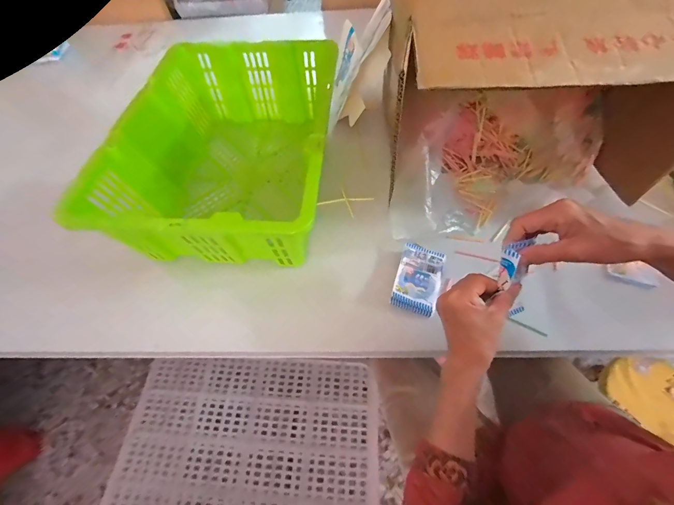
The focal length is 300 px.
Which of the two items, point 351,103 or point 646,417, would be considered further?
point 646,417

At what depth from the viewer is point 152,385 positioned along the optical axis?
0.753 metres

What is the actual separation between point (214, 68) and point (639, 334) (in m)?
0.910

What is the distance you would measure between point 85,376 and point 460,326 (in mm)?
1303

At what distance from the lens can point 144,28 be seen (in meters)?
1.025

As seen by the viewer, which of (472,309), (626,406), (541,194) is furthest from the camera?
(626,406)

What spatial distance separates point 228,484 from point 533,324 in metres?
0.681

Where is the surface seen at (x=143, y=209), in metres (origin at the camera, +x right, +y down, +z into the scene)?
(-0.337, -0.075, 0.516)

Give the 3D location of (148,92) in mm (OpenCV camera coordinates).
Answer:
(-343, -291, 539)

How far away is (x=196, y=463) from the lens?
0.657 meters

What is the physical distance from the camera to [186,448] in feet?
2.202

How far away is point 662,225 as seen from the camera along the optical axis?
51.0cm

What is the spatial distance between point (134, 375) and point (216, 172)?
2.877 ft

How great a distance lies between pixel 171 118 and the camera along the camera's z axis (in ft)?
1.933

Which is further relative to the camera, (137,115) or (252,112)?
(252,112)

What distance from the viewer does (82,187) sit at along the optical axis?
0.413 metres

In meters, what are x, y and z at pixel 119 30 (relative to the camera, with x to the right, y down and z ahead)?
(-0.734, -0.751, 1.002)

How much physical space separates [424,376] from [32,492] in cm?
117.9

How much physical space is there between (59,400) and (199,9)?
4.676ft

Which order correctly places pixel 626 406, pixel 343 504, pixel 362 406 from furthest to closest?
pixel 626 406
pixel 362 406
pixel 343 504

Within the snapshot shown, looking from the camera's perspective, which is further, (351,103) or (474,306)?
(351,103)

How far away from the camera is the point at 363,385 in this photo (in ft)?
2.428

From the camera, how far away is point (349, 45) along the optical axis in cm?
69.3
